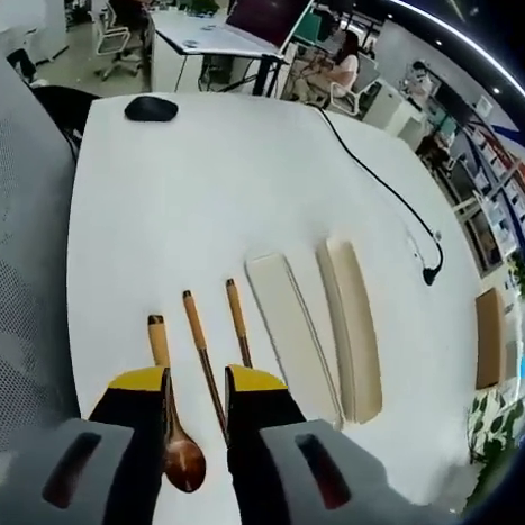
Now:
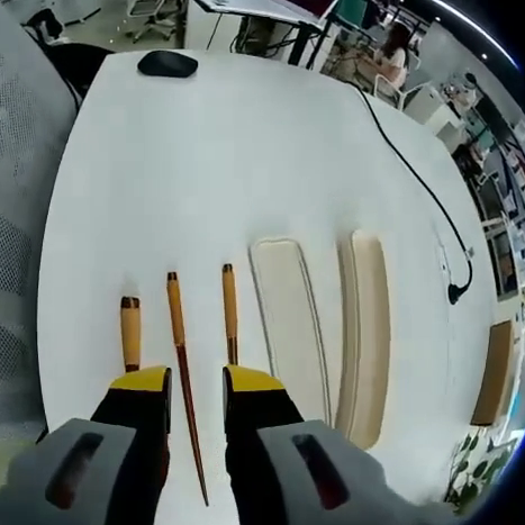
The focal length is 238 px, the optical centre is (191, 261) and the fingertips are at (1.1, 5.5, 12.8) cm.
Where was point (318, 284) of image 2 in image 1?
[304, 286]
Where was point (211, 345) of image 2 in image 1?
[227, 347]
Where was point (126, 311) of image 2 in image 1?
[153, 327]
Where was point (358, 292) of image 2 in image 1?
[338, 287]
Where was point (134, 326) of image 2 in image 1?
[161, 339]
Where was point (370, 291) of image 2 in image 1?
[348, 285]
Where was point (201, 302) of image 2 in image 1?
[213, 313]
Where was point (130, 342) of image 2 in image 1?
[159, 352]
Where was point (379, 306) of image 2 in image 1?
[358, 295]
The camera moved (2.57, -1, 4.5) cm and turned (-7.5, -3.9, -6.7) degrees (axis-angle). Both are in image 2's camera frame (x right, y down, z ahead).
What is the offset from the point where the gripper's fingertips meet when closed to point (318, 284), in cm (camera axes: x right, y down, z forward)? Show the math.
Match in image 1: (304, 286)
Lens distortion: too large to triangulate
Estimated depth ≈ 20.9 cm
Right of the camera ≈ 12.4 cm
Down from the camera ≈ 2.3 cm
From the fingertips = (right, down, depth) - fingertips = (12.4, 2.3, 20.9) - (1.1, 5.5, 12.8) = (11.3, -3.2, 8.1) cm
Is that point where the fingertips would close? no
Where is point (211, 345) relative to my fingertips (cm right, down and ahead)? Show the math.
Match in image 1: (227, 347)
Lens distortion: small
Corrected for the turn = (227, 347) rotated by (7.5, 3.9, 6.7) degrees = (234, 318)
Parallax in y = 318 - 345 = -27 px
Pixels from centre = 318 - 261 = 57 px
Depth = (focal length · move down - pixels from centre · move ahead) / parallax = (238 · (-1) - 57 · 4.5) / (-27) = (-238 - 256.5) / (-27) = -494.5 / (-27) = 18.3 cm
Right of the camera ≈ 1.6 cm
Down from the camera ≈ 6.7 cm
From the fingertips = (right, down, depth) - fingertips = (1.6, 6.7, 18.3) - (1.1, 5.5, 12.8) = (0.5, 1.2, 5.5) cm
Is that point where the fingertips would close? no
